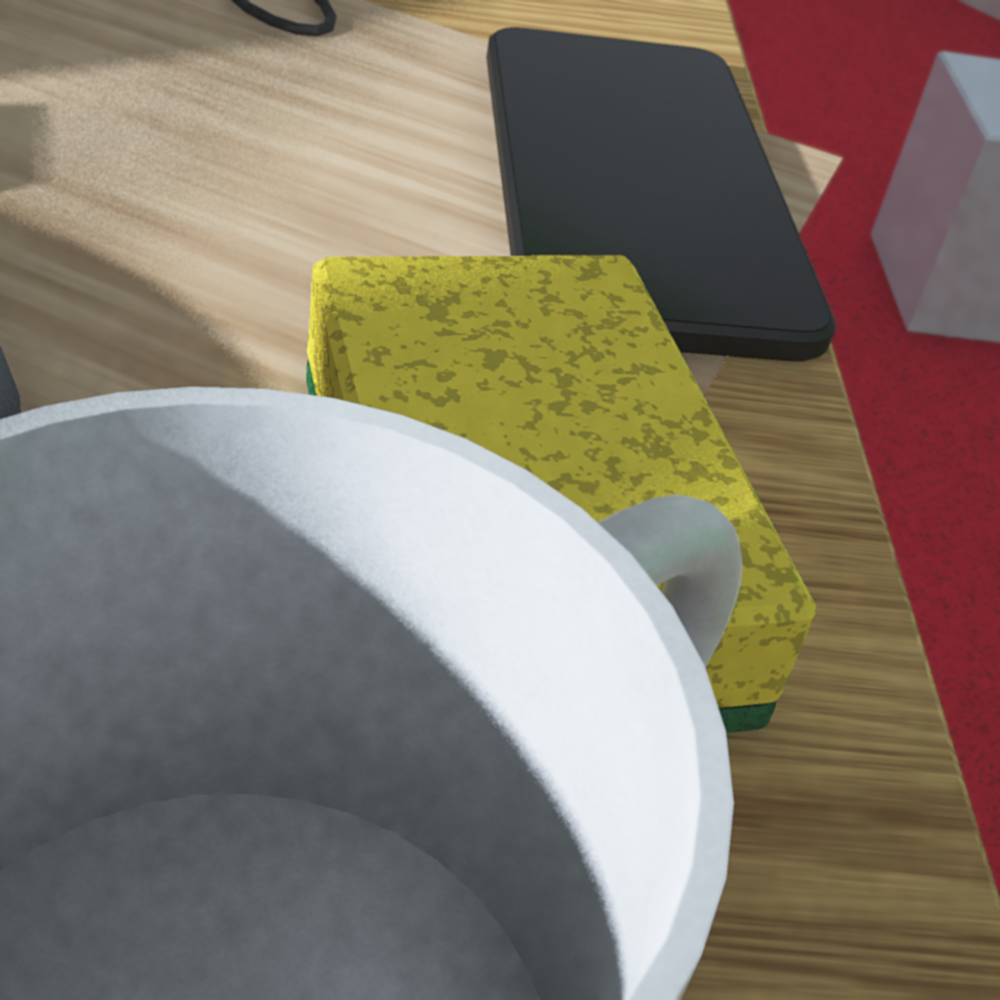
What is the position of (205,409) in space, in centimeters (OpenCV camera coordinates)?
(-3.3, -1.0, 15.2)

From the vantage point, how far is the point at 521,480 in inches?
5.90

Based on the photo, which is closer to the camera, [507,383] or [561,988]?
[561,988]

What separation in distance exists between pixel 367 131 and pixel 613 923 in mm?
260

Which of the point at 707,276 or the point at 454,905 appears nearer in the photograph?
the point at 454,905

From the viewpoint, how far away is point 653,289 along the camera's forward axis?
310mm

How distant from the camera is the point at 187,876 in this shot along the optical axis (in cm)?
18.9

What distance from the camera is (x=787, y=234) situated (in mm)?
338

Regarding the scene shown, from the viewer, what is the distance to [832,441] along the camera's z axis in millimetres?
292

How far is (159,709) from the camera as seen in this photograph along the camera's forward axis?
0.184 meters

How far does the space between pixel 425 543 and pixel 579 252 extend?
0.170 metres

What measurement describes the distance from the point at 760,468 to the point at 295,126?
0.161m

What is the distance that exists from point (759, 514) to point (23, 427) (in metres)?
0.122

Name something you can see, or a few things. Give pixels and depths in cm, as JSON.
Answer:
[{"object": "phone", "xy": [654, 186], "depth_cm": 34.6}]

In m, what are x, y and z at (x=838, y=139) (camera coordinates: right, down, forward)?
(0.521, -0.555, 2.119)

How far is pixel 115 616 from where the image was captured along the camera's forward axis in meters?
0.169

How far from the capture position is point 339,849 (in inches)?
7.72

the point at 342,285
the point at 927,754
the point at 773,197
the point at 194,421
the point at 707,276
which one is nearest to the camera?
the point at 194,421
